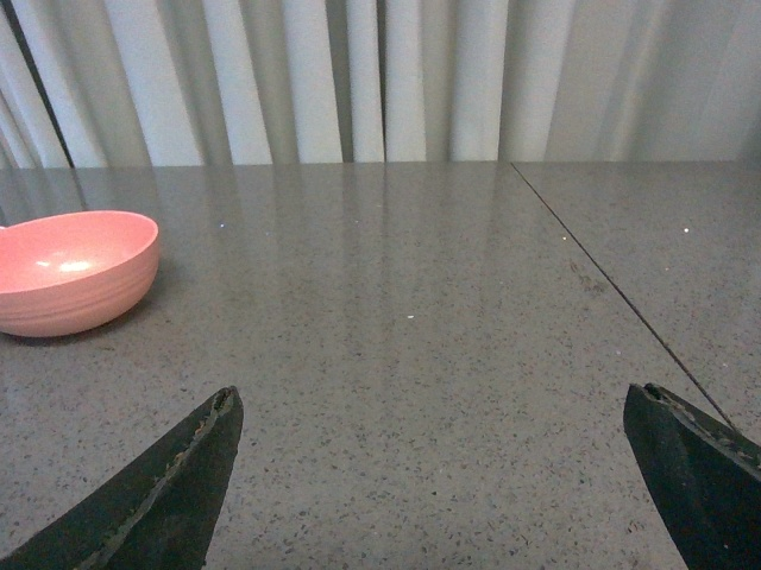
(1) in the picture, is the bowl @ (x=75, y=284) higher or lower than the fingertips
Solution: higher
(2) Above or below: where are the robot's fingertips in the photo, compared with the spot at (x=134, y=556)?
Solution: above
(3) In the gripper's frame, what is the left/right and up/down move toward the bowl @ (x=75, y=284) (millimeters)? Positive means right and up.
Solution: [-189, -66]
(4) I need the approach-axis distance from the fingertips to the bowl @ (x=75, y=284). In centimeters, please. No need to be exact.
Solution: 17
